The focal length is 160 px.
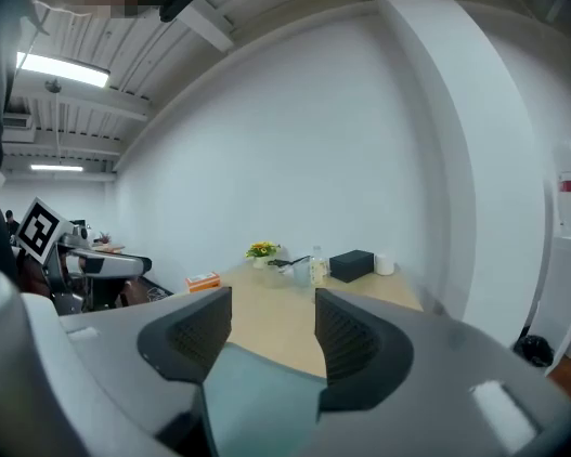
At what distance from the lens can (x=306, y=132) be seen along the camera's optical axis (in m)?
0.957

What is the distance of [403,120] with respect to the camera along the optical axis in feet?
2.353

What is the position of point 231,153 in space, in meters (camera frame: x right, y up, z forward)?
(-0.447, 0.619, 1.211)

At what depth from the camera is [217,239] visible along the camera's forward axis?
1.399 metres

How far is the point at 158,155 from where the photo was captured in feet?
5.522

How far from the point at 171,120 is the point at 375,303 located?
2.477m

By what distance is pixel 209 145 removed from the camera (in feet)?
4.254

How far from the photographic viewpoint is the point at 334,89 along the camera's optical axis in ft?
2.725

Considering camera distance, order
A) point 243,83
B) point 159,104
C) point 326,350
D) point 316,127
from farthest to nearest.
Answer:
point 159,104 > point 243,83 > point 316,127 > point 326,350

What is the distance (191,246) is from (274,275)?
49.85 inches

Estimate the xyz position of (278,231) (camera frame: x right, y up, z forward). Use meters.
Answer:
(-0.045, -0.019, 1.134)

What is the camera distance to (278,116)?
1.007m

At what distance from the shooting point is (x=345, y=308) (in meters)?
0.084

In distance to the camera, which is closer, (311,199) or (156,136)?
(311,199)

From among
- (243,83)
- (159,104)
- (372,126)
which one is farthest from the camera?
(159,104)

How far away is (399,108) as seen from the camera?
0.711 meters

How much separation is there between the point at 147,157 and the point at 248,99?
191.4 cm

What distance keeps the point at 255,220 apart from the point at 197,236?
2.429 feet

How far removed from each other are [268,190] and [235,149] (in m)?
0.464

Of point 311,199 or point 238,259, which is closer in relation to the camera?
point 311,199

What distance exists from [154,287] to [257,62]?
340.8 centimetres

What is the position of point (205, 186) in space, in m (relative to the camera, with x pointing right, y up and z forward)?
(-0.749, 0.381, 1.382)
